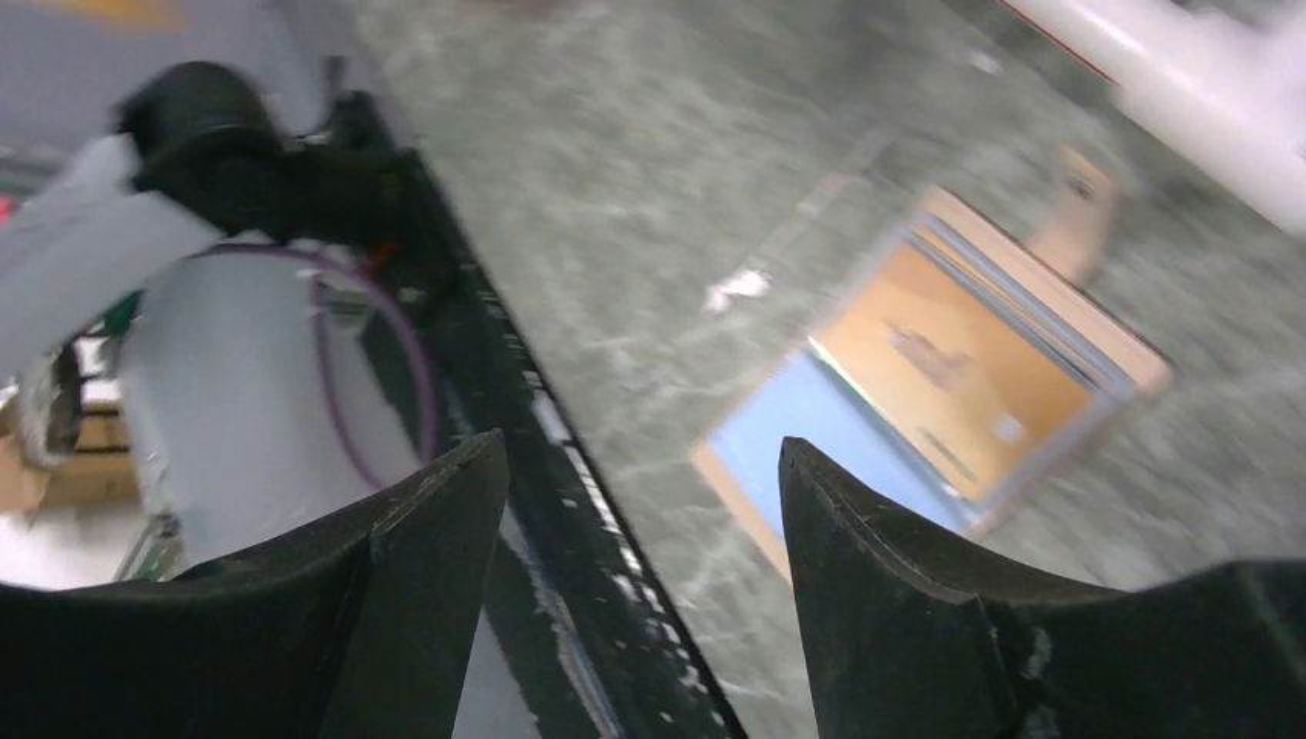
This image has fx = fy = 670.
1. Do you know how wide the gold card at x=967, y=388 is (inches)? Reply in plain English.
I'd put it at 2.2 inches.
2. Report the depth value at the white pipe at x=1208, y=77. Answer in inches. Reply in plain English.
About 7.4 inches.
3. Work out how long the gold card at x=967, y=388 is. Answer in inches. Reply in plain English.
About 3.3 inches.
